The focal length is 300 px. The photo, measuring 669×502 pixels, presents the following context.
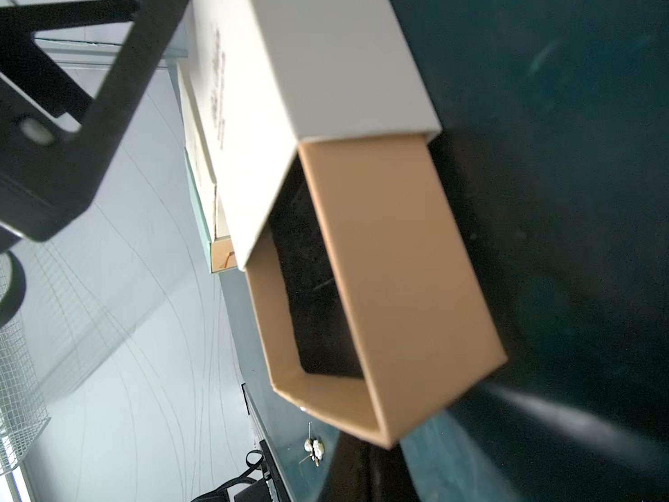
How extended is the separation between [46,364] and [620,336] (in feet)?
3.15

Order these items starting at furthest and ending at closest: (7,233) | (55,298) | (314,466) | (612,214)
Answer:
(55,298) > (314,466) > (7,233) > (612,214)

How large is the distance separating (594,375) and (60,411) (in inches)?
38.42

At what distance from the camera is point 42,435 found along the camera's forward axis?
0.71 metres

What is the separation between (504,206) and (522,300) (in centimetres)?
1.9

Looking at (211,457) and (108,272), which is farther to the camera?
(211,457)

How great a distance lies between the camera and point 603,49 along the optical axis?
0.139 feet

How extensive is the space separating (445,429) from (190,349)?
32.41 inches

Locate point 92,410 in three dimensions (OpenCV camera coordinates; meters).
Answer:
(-0.547, 0.338, 0.736)

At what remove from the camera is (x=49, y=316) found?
2.294ft

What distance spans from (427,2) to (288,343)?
12.1 centimetres

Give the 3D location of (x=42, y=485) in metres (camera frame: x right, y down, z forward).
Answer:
(-0.631, 0.473, 0.715)

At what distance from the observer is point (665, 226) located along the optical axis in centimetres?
4.1

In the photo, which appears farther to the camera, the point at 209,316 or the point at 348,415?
the point at 209,316

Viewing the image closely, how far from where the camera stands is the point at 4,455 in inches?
22.06

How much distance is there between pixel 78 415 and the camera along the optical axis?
0.73 metres

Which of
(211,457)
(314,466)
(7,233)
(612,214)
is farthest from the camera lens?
(211,457)

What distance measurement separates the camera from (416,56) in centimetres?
7.2

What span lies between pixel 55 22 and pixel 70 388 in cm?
82.0

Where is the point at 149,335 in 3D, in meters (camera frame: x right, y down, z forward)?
(-0.440, 0.189, 0.763)

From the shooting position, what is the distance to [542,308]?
59 mm

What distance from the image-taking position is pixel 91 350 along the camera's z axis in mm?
728

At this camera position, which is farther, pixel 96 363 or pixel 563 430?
pixel 96 363
